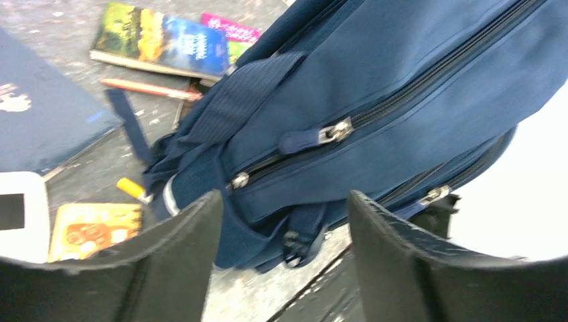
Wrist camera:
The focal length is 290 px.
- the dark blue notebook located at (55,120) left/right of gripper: Left.
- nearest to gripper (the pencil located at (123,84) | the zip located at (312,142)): The zip.
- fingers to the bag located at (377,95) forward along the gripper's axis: 8 centimeters.
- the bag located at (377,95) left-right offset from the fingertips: 6 centimeters to the right.
